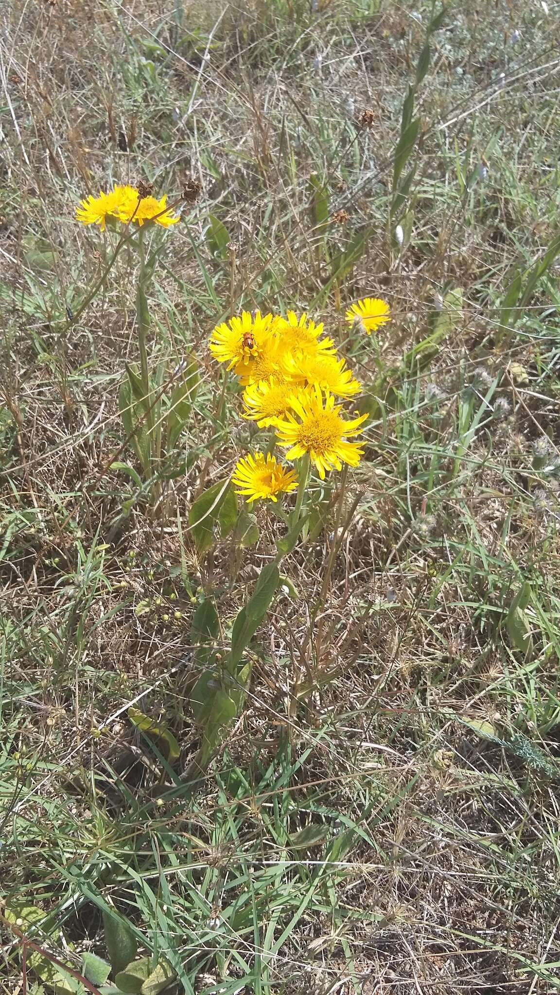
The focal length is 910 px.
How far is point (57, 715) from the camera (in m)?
0.555
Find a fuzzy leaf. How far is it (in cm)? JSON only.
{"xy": [253, 613], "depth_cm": 48.4}
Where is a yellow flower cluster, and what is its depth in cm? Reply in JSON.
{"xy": [293, 391], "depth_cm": 48.7}
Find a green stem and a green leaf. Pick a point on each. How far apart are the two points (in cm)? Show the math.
Green stem: at (143, 329), depth: about 59.0 cm
Green leaf: at (135, 420), depth: about 64.4 cm
Gap across the image: about 5.6 cm
Depth gap = 64.4 - 59.0 = 5.4 cm
Total distance = sqrt(gap across the image^2 + depth gap^2) = sqrt(5.6^2 + 5.4^2) = 7.8 cm
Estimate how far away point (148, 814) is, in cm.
53.5
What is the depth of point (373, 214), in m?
0.836
